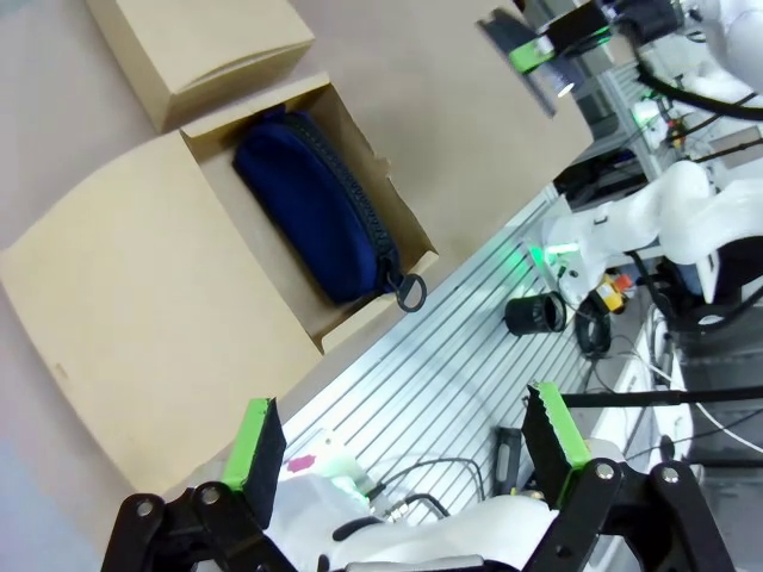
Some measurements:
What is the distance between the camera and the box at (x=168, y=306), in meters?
Roughly 0.316 meters from the viewpoint.
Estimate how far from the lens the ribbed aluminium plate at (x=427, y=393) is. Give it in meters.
Maybe 0.728 meters.
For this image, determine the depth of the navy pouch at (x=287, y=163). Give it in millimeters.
420 millimeters or so.
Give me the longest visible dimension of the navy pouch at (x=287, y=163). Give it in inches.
around 8.6 inches
